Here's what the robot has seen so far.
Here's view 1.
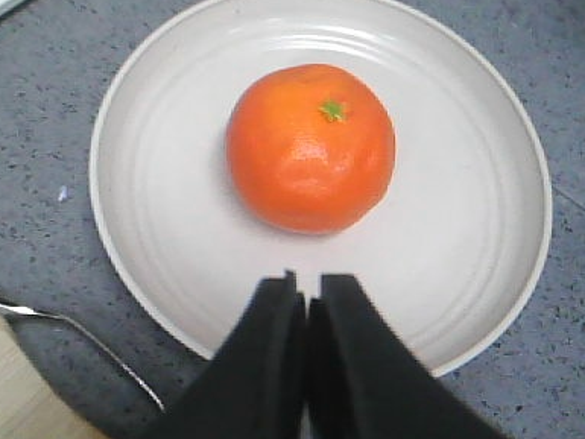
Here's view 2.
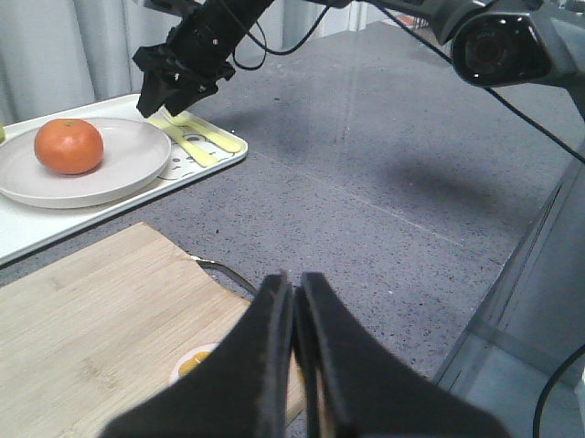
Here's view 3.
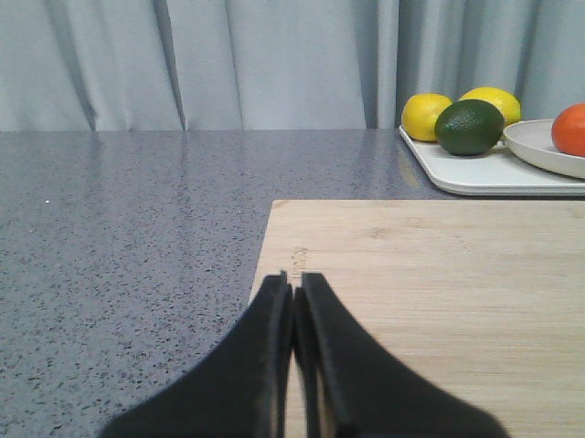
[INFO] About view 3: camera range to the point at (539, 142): 557mm
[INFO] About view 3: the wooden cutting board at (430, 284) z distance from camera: 262mm
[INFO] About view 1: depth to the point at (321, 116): 291mm
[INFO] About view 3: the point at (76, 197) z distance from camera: 444mm
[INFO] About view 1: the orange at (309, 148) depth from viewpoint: 288mm
